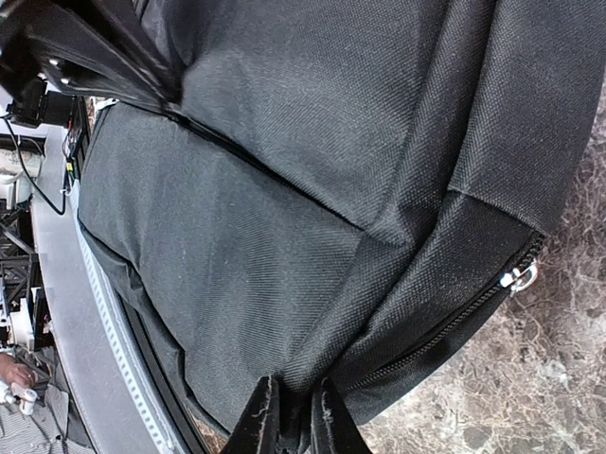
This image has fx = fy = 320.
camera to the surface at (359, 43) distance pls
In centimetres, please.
around 7.9cm
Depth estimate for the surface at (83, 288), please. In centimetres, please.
around 44.0cm
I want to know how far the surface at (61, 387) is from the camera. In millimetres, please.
around 713mm
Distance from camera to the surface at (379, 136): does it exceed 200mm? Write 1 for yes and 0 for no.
0
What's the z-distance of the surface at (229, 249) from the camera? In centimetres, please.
around 11.6cm
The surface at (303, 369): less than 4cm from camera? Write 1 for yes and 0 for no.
0
